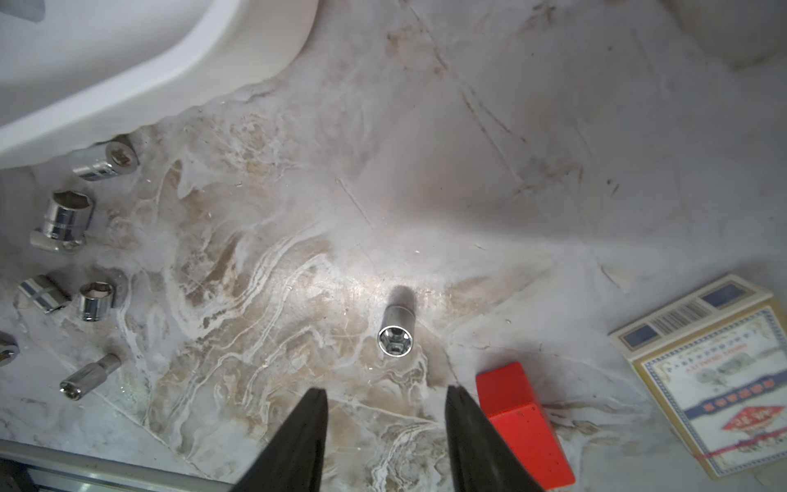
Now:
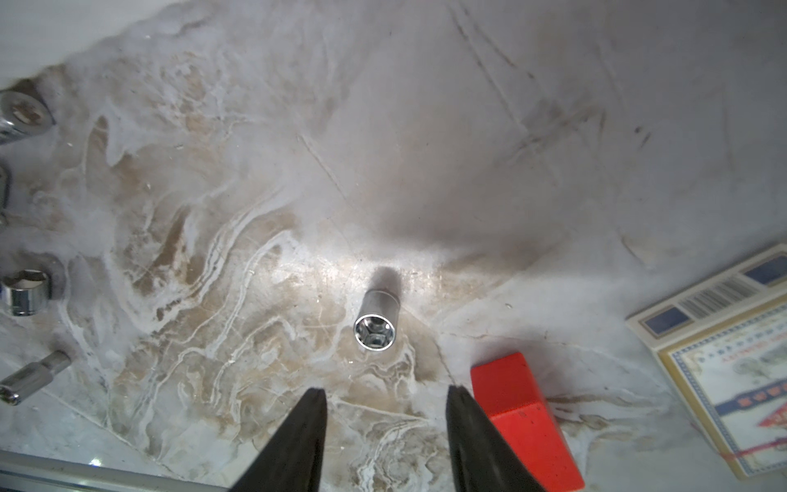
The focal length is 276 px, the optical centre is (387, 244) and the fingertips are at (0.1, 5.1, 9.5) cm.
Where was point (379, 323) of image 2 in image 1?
[398, 333]
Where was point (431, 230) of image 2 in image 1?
[444, 256]
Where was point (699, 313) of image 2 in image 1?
[665, 330]
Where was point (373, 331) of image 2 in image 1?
[393, 340]
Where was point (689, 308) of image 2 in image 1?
[658, 326]
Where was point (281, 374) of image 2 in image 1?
[308, 378]
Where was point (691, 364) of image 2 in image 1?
[660, 373]
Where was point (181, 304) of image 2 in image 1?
[226, 314]
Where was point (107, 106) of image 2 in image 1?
[183, 152]
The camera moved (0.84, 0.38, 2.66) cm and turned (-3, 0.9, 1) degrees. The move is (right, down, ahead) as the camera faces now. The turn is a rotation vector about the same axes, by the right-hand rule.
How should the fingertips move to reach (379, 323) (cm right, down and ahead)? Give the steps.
In image 1: (398, 333)
Lens distortion: small
Corrected for the turn = (398, 333) rotated by (3, -0.9, -1) degrees = (395, 317)
Disparity in x = 395 − 379 = 16 px
Pixels from centre = 395 − 387 = 8 px
Depth = (focal length × move right − pixels from centre × move ahead) / disparity = (276 × 0.84 − 8 × 2.66) / 16 = (231.84 − 21.28) / 16 = 210.56 / 16 = 13.2 cm
Right of the camera ≈ -0.4 cm
Down from the camera ≈ 3.5 cm
Offset = (right, down, depth) − fingertips = (-0.4, 3.5, 13.2) − (0.1, 5.1, 9.5) = (-0.5, -1.6, 3.7) cm
Would the fingertips close on that exact spot? no
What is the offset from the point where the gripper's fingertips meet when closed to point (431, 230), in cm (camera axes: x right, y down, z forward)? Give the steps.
In image 1: (444, 256)
Lens distortion: small, but non-square pixels can throw off triangulation
Depth by eye ≈ 12.4 cm
Right of the camera = (x − centre x) × depth / focal length = (431 − 387) × 12.4 / 276 = 2.0 cm
Down from the camera = (y − centre y) × depth / focal length = (230 − 244) × 12.4 / 276 = -0.6 cm
Offset = (right, down, depth) − fingertips = (2.0, -0.6, 12.4) − (0.1, 5.1, 9.5) = (1.9, -5.7, 2.9) cm
Would the fingertips close on that exact spot? no
